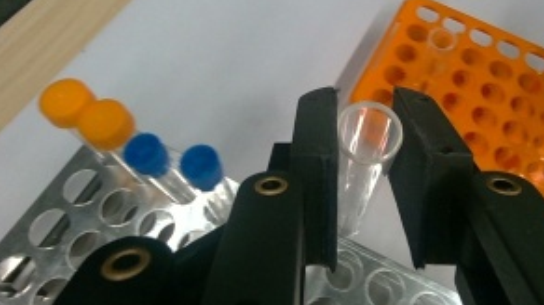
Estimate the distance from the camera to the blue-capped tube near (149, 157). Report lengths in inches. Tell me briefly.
6.7 inches or so.
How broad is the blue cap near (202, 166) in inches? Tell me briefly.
Maybe 0.8 inches.
